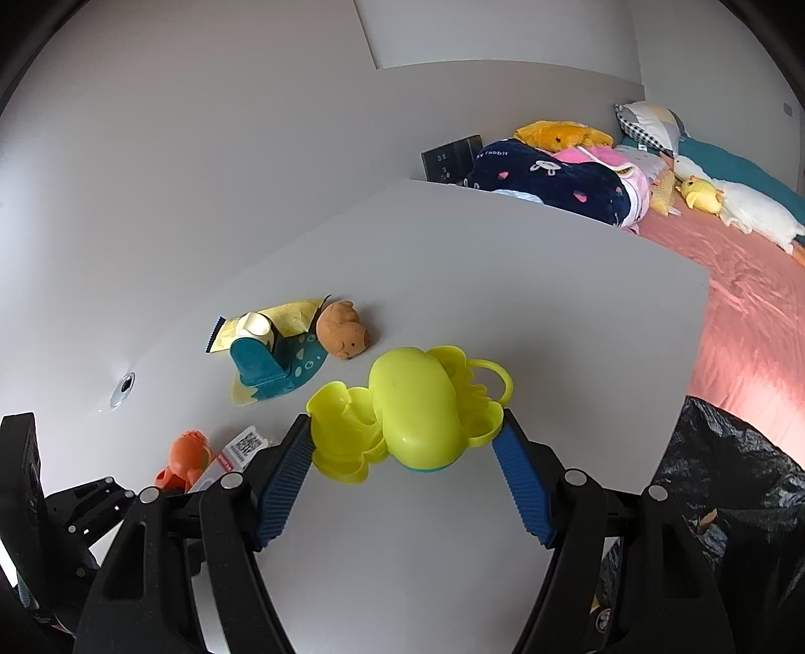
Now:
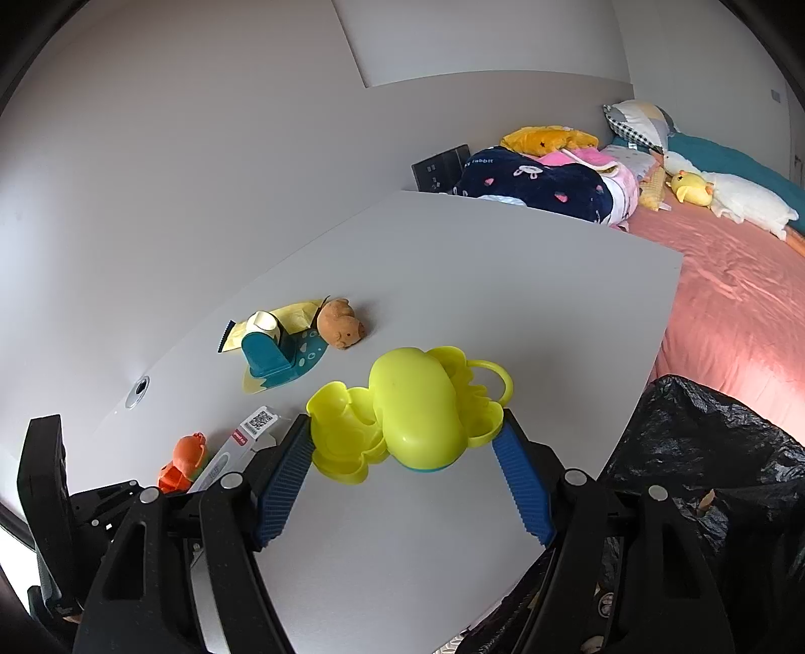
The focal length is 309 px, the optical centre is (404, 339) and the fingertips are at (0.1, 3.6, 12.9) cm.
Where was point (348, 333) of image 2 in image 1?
[352, 343]
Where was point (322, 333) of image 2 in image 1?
[321, 340]
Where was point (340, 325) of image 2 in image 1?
[344, 334]
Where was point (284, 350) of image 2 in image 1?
[278, 357]
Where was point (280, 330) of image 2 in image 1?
[274, 334]
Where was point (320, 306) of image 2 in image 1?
[319, 307]
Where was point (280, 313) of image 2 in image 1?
[274, 313]
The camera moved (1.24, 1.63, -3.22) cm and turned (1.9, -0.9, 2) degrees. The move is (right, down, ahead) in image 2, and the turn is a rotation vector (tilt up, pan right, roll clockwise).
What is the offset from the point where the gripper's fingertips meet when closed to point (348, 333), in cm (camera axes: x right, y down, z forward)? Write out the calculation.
Same point in image 1: (352, 343)
Lens distortion: small
With the camera's turn undone = (352, 343) rotated by (-1.9, 0.9, -2) degrees = (357, 355)
Shift in y = 355 - 333 = 22 px
Pixels from centre = 355 - 339 = 16 px
Depth = (focal length × move down - pixels from centre × move ahead) / shift = (309 × 1.63 - 16 × (-3.22)) / 22 = (503.67 - (-51.52)) / 22 = 555.19 / 22 = 25.2 cm
Right of the camera = (x - centre x) × depth / focal length = (348 - 404) × 25.2 / 309 = -4.6 cm
Down from the camera = (y - centre y) × depth / focal length = (333 - 339) × 25.2 / 309 = -0.5 cm
Offset = (right, down, depth) - fingertips = (-4.6, -0.5, 25.2) - (0.1, 3.6, 12.9) = (-4.7, -4.1, 12.3) cm
Would the fingertips close on that exact spot? no
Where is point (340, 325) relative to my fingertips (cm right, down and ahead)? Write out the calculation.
Same point in image 1: (344, 334)
Lens distortion: small
With the camera's turn undone = (344, 334) rotated by (-1.9, 0.9, -2) degrees = (349, 346)
Shift in y = 346 - 325 = 21 px
Pixels from centre = 346 - 339 = 7 px
Depth = (focal length × move down - pixels from centre × move ahead) / shift = (309 × 1.63 - 7 × (-3.22)) / 21 = (503.67 - (-22.54)) / 21 = 526.21 / 21 = 25.1 cm
Right of the camera = (x - centre x) × depth / focal length = (340 - 404) × 25.1 / 309 = -5.2 cm
Down from the camera = (y - centre y) × depth / focal length = (325 - 339) × 25.1 / 309 = -1.1 cm
Offset = (right, down, depth) - fingertips = (-5.2, -1.1, 25.1) - (0.1, 3.6, 12.9) = (-5.3, -4.7, 12.2) cm
Would the fingertips close on that exact spot? no
